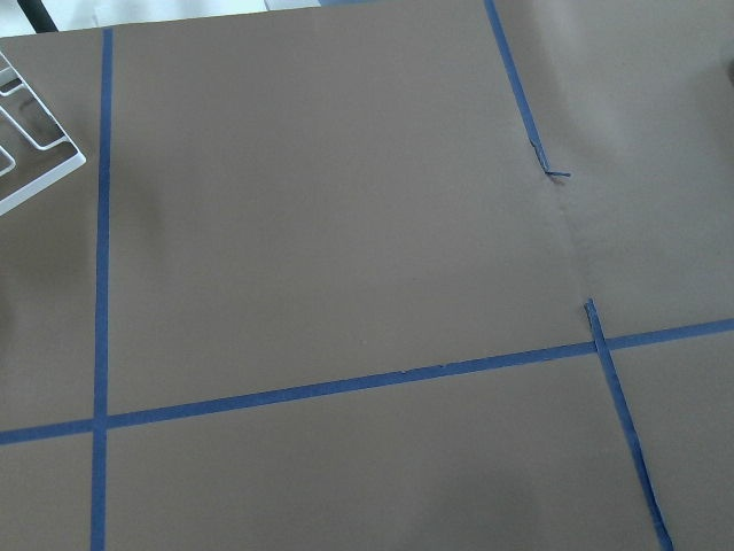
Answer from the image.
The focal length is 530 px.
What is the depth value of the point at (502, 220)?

48.0 centimetres.

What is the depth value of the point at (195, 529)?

38.0 centimetres.

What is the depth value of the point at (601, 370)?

43.4 centimetres.

